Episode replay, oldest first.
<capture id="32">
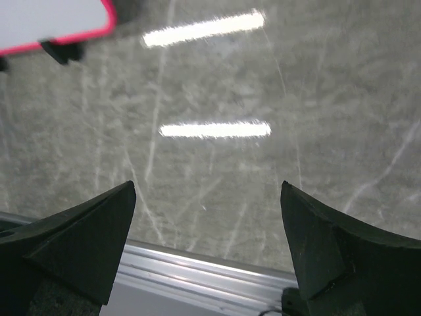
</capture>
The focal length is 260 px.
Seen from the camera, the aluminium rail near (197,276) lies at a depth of 36.1cm.
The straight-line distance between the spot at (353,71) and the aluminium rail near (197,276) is 31.4cm.
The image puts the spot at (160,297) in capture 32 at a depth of 41.5cm.
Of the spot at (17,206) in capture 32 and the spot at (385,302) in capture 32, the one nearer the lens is the spot at (385,302) in capture 32.
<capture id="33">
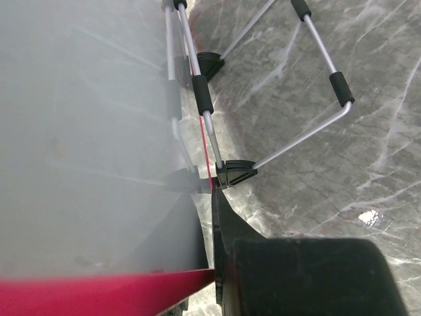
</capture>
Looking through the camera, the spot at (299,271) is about 3.1cm away.
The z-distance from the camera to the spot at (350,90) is 20.9cm.
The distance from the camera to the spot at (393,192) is 18.7cm.
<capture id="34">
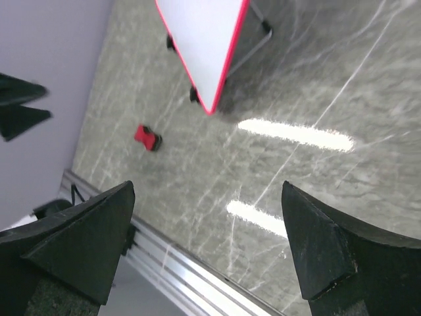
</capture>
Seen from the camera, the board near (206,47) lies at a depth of 39.8cm.
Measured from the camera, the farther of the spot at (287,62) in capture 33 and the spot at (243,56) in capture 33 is the spot at (243,56) in capture 33.
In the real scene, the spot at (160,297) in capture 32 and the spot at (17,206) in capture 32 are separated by 33.2cm, point to point.
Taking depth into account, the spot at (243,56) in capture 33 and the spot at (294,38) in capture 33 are 6.8cm apart.
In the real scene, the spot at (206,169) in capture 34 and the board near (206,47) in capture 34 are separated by 20.2cm, point to point.
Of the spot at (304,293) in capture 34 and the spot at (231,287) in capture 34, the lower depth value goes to the spot at (304,293) in capture 34.
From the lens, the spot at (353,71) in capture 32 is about 20.0cm away.
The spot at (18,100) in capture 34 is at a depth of 33.8cm.
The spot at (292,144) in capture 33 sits 25.1cm from the camera.
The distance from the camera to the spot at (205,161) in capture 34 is 46.6cm.
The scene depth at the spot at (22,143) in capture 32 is 40.8cm.
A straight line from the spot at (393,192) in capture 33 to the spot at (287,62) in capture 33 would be 14.9cm long.
